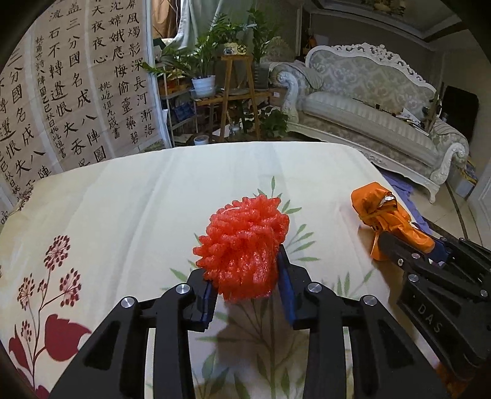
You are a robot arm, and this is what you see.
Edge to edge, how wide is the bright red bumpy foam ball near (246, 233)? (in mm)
about 43 millimeters
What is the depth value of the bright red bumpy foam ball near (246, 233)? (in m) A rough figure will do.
about 0.10 meters
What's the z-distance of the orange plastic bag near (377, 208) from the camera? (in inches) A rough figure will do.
about 5 inches
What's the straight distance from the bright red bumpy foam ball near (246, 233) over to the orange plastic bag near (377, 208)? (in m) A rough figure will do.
about 0.11 meters
